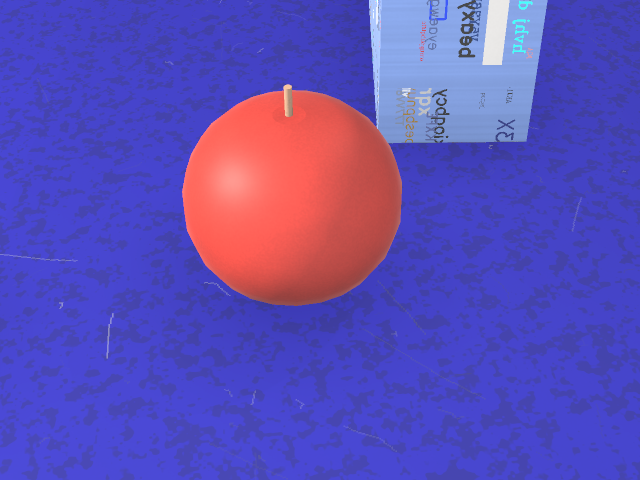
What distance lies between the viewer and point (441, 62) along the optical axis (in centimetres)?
38.2

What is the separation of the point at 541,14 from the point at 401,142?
0.250 ft

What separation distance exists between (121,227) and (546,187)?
16.4 cm

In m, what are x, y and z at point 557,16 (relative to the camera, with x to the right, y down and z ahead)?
(0.116, -0.109, 0.483)

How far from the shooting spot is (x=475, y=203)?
37.9cm

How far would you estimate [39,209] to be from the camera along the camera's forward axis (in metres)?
0.381

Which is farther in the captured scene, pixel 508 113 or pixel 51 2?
pixel 51 2

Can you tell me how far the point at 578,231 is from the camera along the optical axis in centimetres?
36.6

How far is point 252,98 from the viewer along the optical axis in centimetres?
32.5

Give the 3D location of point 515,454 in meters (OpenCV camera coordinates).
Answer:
(0.058, 0.063, 0.293)

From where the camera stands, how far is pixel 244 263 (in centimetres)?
30.5

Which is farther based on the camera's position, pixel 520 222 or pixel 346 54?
pixel 346 54

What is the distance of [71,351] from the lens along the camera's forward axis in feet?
1.071

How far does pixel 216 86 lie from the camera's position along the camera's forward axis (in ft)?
1.451

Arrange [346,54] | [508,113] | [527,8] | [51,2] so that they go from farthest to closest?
1. [51,2]
2. [346,54]
3. [508,113]
4. [527,8]

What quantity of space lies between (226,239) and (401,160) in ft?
0.389

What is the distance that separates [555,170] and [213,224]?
0.511 ft

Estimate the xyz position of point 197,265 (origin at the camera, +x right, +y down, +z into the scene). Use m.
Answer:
(-0.044, 0.009, 0.356)

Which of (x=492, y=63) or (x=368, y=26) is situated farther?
(x=368, y=26)

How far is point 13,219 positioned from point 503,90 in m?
0.196

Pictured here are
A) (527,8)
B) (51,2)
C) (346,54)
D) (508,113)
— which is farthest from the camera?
(51,2)

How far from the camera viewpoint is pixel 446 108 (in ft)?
1.299
